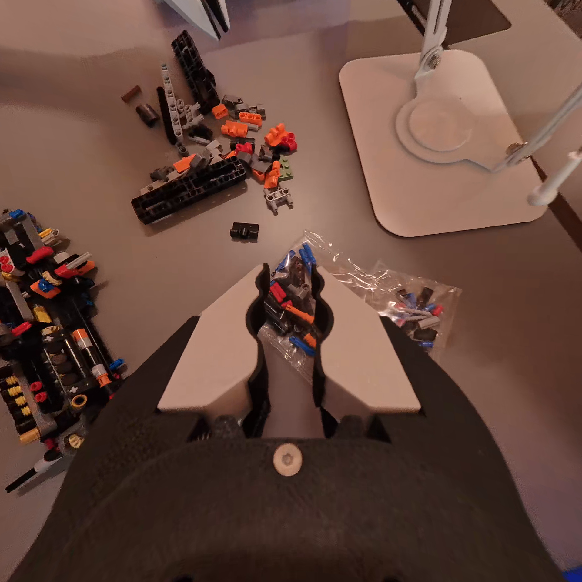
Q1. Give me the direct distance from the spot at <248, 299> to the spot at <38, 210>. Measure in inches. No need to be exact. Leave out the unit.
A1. 10

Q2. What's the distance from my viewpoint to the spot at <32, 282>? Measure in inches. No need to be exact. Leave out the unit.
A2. 7

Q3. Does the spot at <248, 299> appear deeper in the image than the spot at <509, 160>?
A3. No.

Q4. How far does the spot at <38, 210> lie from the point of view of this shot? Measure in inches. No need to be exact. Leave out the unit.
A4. 9

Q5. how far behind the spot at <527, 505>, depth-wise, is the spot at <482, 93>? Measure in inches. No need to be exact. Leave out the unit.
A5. 4

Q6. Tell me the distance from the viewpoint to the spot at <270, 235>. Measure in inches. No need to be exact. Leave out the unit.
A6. 9

